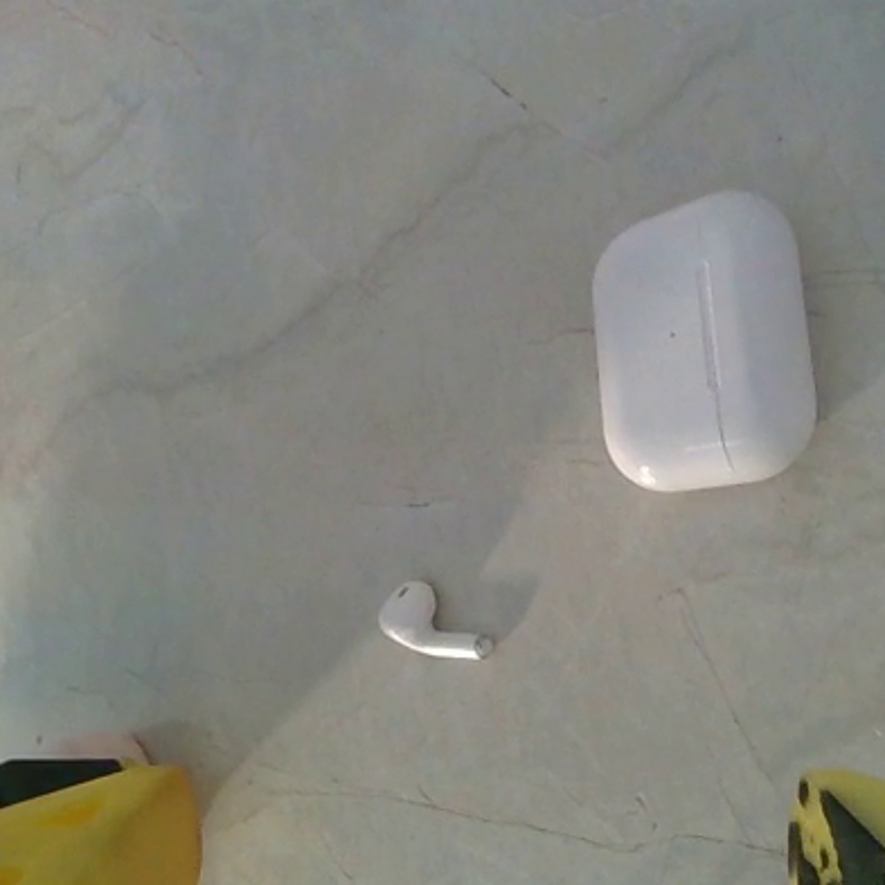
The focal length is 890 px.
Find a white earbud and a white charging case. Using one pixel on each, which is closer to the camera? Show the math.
White earbud: at (408, 613), depth ≈ 23.2 cm
White charging case: at (703, 345), depth ≈ 17.3 cm
Depths: 17.3 < 23.2
Closer: white charging case
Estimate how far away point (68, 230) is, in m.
0.39
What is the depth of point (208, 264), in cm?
31.7
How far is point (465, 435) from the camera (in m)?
0.24
